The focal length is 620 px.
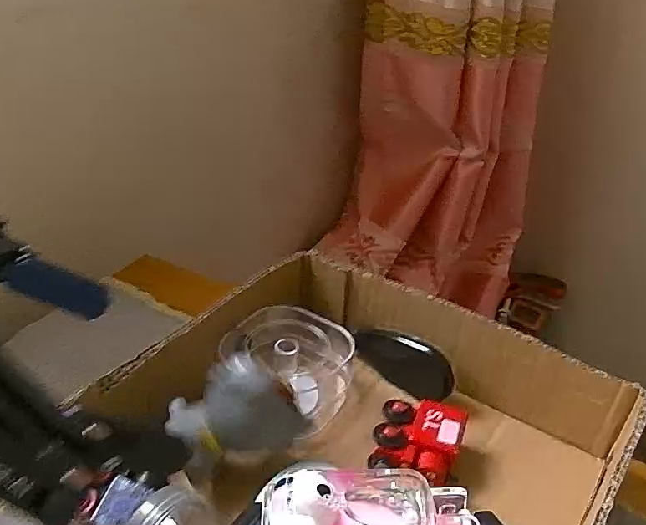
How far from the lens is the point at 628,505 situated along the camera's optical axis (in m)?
0.335

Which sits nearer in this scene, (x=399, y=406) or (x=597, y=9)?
(x=399, y=406)

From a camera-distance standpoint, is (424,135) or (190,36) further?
(424,135)

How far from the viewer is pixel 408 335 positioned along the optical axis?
1.275ft

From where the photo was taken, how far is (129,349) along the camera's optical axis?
439 millimetres

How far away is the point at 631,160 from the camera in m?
0.929

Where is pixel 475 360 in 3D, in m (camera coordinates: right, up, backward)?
(0.096, -0.061, -0.384)

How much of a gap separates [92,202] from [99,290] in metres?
0.312

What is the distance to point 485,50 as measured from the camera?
0.693 metres

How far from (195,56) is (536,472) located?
0.500 m

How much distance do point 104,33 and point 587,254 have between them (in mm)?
867

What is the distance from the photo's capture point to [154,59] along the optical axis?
56.5 centimetres

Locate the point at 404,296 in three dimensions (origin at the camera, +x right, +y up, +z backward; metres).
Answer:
(0.053, -0.022, -0.399)

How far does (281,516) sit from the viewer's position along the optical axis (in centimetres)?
11.7

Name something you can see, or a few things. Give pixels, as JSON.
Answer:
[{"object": "cardboard box", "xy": [612, 465]}]

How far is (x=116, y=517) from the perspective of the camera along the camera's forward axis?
244mm

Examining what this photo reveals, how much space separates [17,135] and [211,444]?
1.087ft

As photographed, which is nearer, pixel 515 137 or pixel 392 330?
pixel 392 330
